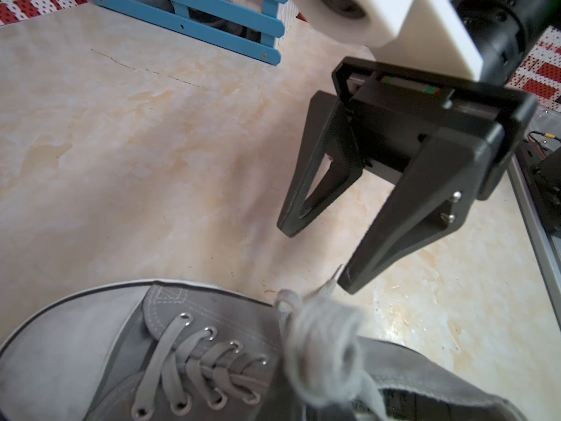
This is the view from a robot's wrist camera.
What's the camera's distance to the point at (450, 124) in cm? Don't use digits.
Nine centimetres.

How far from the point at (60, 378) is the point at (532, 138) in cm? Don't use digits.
Sixty-two centimetres.

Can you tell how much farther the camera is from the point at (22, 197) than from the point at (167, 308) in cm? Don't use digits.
Seven centimetres.

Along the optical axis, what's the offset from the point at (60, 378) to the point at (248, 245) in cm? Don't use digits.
Nine centimetres.

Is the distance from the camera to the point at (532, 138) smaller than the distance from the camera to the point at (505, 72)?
No.

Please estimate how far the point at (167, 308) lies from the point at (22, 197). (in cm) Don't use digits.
Seventeen centimetres.

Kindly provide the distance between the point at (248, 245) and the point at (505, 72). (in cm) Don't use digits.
Twenty centimetres.

